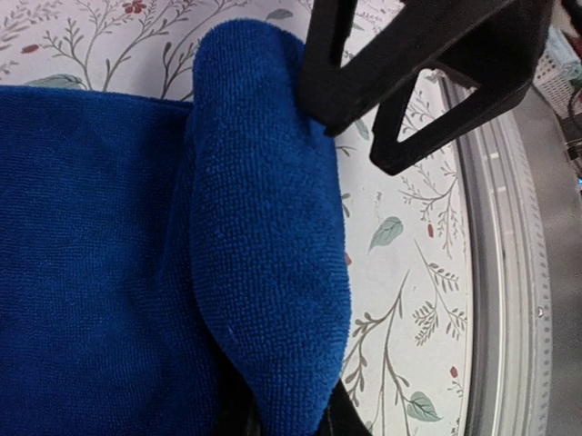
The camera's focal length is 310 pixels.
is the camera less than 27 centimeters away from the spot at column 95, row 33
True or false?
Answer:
true
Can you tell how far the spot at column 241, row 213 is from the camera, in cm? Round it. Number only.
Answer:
7
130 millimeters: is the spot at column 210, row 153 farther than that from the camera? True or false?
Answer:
false
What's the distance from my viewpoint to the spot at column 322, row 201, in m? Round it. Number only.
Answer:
0.08
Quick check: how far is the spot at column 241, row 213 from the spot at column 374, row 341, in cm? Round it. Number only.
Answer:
10
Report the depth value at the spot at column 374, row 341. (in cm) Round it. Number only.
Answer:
13
